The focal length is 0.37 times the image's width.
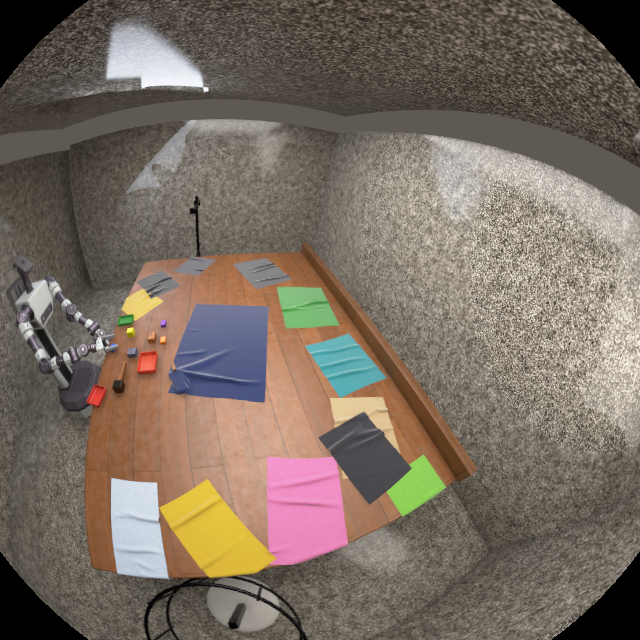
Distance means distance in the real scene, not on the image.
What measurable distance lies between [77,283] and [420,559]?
5.127 meters

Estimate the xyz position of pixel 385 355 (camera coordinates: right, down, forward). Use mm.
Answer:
(389, 211, 1369)

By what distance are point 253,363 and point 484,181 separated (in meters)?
1.763

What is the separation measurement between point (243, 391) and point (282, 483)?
490 mm

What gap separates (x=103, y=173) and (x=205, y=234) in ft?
5.677

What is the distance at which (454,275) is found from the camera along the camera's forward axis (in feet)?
4.652

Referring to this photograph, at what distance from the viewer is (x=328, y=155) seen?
2.674 metres

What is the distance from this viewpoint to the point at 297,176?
9.011ft

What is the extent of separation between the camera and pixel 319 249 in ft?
11.208

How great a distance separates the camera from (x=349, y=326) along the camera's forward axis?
1.651 meters

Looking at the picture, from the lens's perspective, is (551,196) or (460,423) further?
(460,423)

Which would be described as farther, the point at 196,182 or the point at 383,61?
the point at 196,182

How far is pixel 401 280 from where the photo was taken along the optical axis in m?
1.928

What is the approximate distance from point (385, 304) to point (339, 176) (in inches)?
69.12

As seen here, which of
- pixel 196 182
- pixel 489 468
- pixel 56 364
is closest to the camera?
pixel 56 364

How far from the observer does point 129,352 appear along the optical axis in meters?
1.053

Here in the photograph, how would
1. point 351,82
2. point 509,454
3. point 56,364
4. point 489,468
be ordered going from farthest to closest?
point 351,82, point 489,468, point 509,454, point 56,364

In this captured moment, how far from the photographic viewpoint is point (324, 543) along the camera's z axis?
607mm

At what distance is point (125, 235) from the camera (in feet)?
7.448

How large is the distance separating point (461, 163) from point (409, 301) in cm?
116.4

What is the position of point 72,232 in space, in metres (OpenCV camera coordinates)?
(-3.682, -1.302, 1.973)

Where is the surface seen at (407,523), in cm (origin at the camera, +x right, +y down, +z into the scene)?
(63.2, 146.9, 119.1)

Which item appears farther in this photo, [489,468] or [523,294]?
[489,468]
